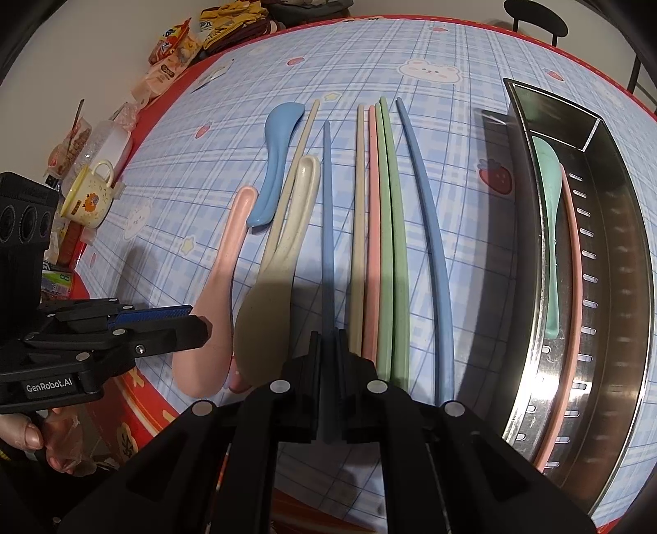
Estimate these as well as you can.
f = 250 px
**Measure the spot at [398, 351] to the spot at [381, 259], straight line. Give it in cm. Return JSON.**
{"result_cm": 4.9}

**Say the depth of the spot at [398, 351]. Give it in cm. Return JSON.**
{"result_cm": 11.5}

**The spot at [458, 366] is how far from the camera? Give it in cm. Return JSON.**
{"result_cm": 10.7}

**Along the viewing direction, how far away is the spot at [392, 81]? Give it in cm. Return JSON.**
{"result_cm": 18.6}

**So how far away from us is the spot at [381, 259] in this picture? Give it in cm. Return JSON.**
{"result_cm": 13.3}

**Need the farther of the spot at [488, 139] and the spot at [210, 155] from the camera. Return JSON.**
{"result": "spot at [210, 155]"}

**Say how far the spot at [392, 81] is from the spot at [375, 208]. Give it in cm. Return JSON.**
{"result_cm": 15.7}

